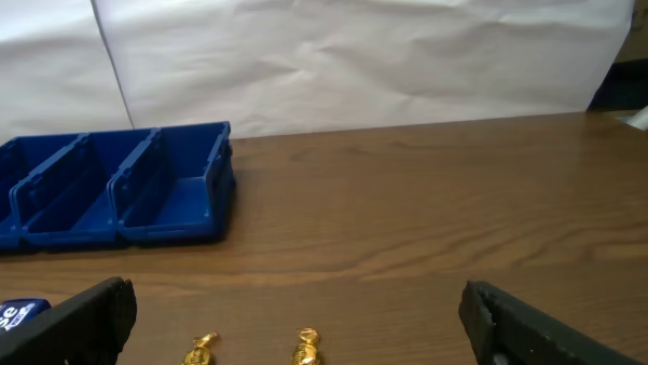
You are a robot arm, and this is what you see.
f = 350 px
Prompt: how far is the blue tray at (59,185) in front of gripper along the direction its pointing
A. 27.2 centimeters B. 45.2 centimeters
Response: A

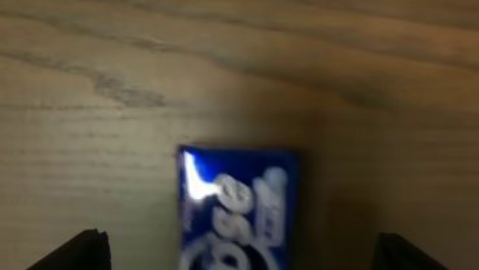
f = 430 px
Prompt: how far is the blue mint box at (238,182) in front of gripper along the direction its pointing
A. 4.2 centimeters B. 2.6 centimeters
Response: B

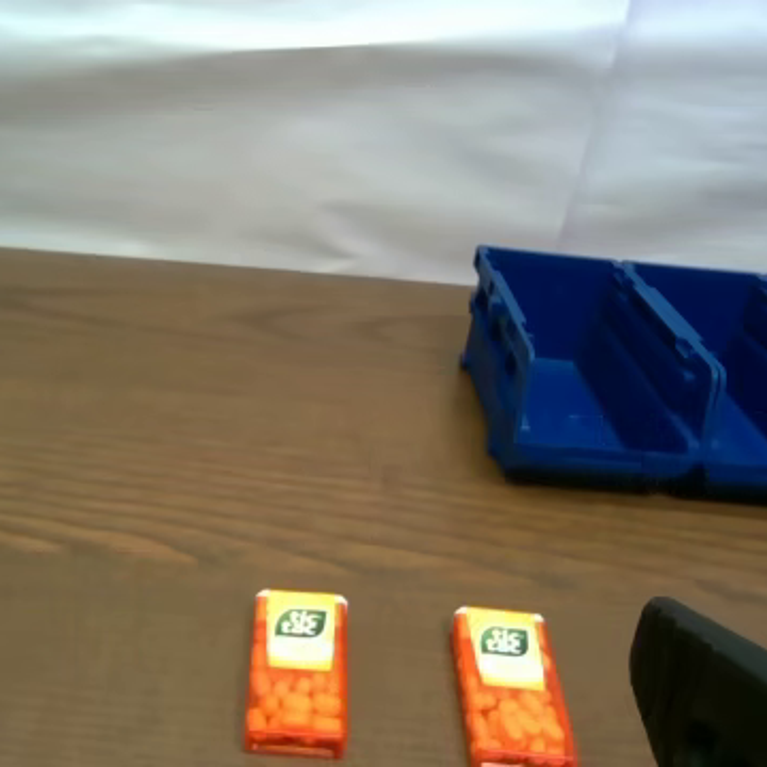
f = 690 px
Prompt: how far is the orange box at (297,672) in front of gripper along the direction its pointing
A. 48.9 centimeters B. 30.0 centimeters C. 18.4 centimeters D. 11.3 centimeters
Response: D

